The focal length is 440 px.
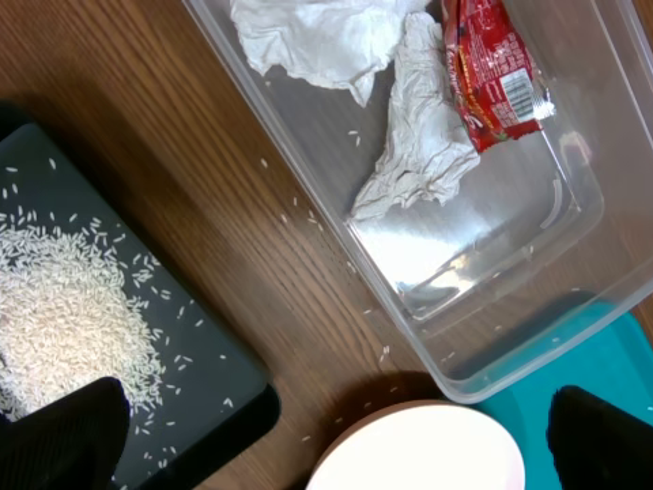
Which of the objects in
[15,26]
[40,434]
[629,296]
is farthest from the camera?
[15,26]

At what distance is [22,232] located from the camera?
0.300 meters

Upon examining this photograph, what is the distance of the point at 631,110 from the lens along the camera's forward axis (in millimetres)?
244

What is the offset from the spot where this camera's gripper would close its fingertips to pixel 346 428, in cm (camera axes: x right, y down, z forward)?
(1.4, 11.5, 26.3)

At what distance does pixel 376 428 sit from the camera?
338 millimetres

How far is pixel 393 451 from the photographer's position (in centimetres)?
36.0

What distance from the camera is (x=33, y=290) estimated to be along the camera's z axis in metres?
0.308

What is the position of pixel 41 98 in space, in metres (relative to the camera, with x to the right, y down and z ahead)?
(-0.184, -0.095, 0.290)

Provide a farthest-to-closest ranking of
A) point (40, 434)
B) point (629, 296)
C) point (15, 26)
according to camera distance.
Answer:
point (15, 26)
point (629, 296)
point (40, 434)

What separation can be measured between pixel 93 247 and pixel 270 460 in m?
0.213

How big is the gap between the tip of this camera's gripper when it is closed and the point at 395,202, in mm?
232

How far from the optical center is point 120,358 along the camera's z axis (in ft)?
1.061

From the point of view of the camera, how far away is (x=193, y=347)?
32.9 cm

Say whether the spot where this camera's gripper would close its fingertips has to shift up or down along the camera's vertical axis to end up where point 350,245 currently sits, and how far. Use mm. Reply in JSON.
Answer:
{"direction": "up", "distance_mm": 33}

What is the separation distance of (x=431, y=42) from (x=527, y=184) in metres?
0.129

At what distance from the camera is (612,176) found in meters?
0.301

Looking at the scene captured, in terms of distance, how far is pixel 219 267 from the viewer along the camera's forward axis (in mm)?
323

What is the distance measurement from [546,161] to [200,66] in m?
0.259

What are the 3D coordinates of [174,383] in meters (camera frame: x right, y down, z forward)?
(-0.113, 0.103, 0.332)

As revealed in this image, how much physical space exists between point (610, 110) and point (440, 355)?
210mm

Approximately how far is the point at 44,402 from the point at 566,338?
35.6 cm

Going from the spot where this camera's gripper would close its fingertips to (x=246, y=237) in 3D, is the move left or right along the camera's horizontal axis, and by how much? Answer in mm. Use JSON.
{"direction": "left", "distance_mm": 59}

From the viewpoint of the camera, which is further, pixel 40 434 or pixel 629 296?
pixel 629 296

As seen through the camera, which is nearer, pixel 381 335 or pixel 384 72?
pixel 384 72

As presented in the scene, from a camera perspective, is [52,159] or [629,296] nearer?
[629,296]

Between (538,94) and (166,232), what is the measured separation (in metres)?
0.268

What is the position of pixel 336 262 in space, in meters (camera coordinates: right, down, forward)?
(0.008, 0.013, 0.331)
